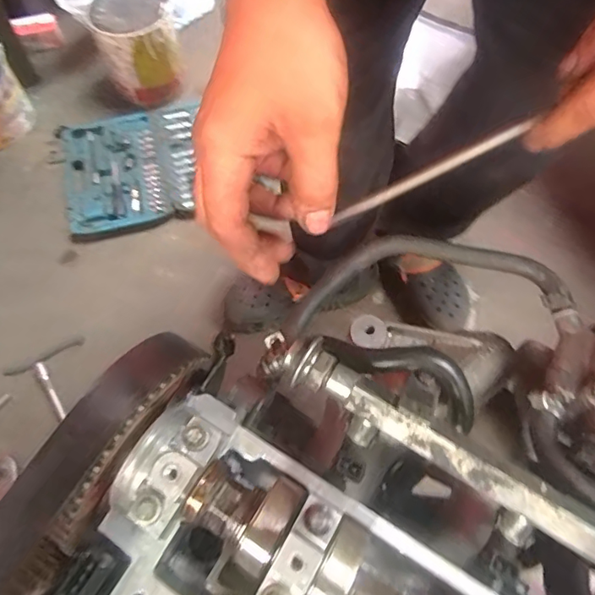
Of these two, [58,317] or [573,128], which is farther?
[58,317]

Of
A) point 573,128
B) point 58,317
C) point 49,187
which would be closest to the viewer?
point 573,128

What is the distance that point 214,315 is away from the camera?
95.3cm

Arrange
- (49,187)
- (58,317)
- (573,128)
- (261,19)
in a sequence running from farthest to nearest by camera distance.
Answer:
1. (49,187)
2. (58,317)
3. (573,128)
4. (261,19)

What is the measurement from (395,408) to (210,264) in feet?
2.378

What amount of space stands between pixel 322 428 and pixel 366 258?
128 millimetres

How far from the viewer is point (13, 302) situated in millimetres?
962

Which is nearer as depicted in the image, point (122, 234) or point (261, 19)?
point (261, 19)

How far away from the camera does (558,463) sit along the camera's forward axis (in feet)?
1.019

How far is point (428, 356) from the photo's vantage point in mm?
333

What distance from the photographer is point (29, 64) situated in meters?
1.165

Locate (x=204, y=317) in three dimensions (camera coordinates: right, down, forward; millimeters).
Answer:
(-165, 28, 950)

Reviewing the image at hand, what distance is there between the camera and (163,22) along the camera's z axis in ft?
3.277

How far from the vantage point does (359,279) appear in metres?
0.846

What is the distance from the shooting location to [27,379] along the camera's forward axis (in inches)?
35.15

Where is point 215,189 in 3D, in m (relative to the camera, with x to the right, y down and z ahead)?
(-0.040, -0.054, 0.249)

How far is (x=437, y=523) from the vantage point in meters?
0.362

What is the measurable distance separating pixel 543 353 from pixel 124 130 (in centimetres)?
97.7

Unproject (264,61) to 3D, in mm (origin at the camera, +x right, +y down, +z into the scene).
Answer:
(-15, -106, 222)

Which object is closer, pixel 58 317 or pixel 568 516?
pixel 568 516

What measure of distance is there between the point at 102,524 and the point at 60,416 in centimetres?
66.1

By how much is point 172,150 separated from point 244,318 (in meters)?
0.407

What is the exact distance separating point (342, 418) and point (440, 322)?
0.582 metres
